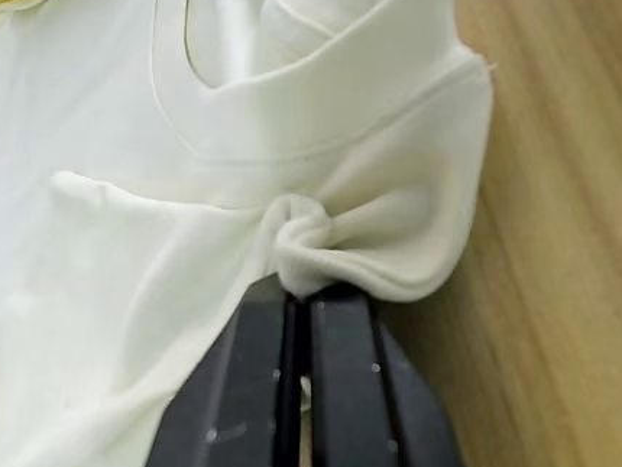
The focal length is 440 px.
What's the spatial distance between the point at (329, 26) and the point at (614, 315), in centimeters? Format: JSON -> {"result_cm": 9.0}
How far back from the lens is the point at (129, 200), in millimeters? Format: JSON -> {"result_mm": 149}
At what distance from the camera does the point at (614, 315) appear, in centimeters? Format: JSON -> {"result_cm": 8.5}
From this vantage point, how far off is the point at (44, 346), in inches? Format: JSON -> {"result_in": 6.5}
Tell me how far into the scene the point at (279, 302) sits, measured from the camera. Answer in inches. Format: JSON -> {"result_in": 2.9}
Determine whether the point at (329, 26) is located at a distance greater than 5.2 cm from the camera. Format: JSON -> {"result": true}
